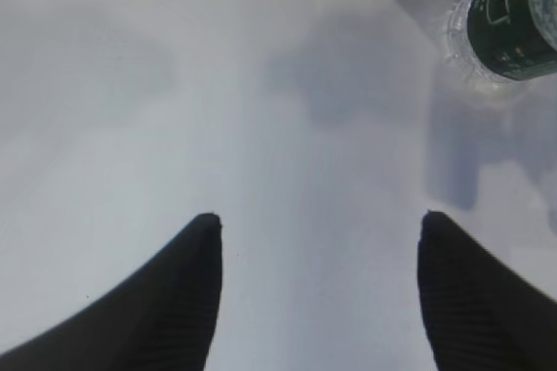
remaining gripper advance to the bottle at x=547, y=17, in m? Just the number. 0.094
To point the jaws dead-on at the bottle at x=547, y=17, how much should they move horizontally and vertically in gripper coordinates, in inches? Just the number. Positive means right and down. (3.6, -1.7)
